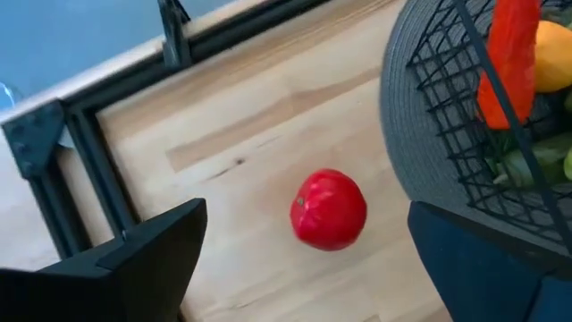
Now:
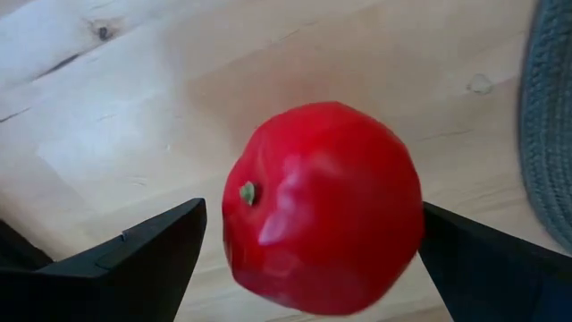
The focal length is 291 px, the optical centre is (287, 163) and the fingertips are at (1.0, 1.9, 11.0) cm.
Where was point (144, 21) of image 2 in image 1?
[254, 157]
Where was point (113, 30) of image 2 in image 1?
[243, 161]
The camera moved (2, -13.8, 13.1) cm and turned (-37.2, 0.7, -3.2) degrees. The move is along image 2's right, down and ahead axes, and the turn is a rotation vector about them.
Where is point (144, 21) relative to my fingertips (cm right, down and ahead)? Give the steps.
Same point in image 1: (254, 157)
Lens distortion: small
Without the rotation = (254, 157) rotated by (37.2, -0.7, 3.2) degrees = (248, -70)
Parallax in x = 248 - 144 = 104 px
Pixels from centre = 248 - 287 = -39 px
Depth = (focal length · move right - pixels from centre · move ahead) / parallax = (291 · 2 - (-39) · 13.1) / 104 = (582 - (-510.9)) / 104 = 1092.9 / 104 = 10.5 cm
Right of the camera ≈ -5.3 cm
Down from the camera ≈ -5.2 cm
Offset = (right, down, depth) - fingertips = (-5.3, -5.2, 10.5) - (1.0, 1.9, 11.0) = (-6.3, -7.1, -0.5) cm
Between the fingers? no
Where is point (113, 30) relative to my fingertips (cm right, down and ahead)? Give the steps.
Same point in image 1: (243, 161)
Lens distortion: small
Without the rotation = (243, 161) rotated by (37.2, -0.7, 3.2) degrees = (234, -65)
Parallax in x = 234 - 113 = 121 px
Pixels from centre = 234 - 287 = -53 px
Depth = (focal length · move right - pixels from centre · move ahead) / parallax = (291 · 2 - (-53) · 13.1) / 121 = (582 - (-694.3)) / 121 = 1276.3 / 121 = 10.5 cm
Right of the camera = (x - centre x) · depth / focal length = (113 - 287) · 10.5 / 291 = -6.3 cm
Down from the camera = (y - centre y) · depth / focal length = (30 - 163) · 10.5 / 291 = -4.8 cm
Offset = (right, down, depth) - fingertips = (-6.3, -4.8, 10.5) - (1.0, 1.9, 11.0) = (-7.3, -6.7, -0.5) cm
Between the fingers? no
